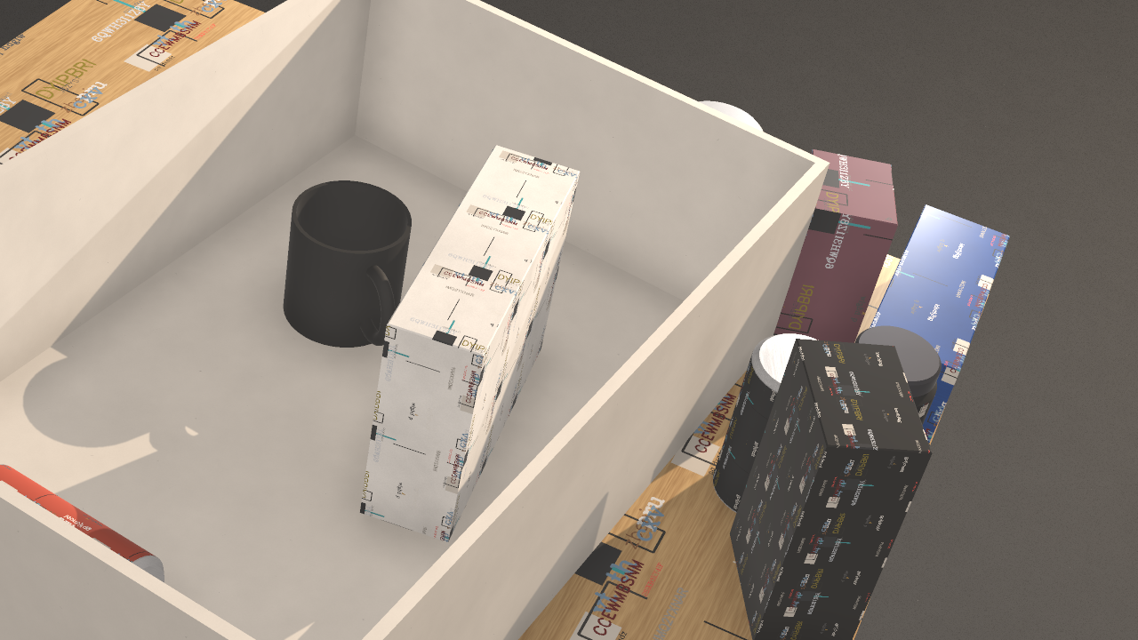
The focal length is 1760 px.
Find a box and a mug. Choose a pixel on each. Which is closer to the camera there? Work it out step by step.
Box: at (827, 491), depth ≈ 103.4 cm
Mug: at (340, 279), depth ≈ 122.3 cm
Compare the depths: 103.4 < 122.3
Closer: box
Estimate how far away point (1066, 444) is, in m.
2.564
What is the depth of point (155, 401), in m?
1.189
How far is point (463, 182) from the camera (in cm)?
143.2
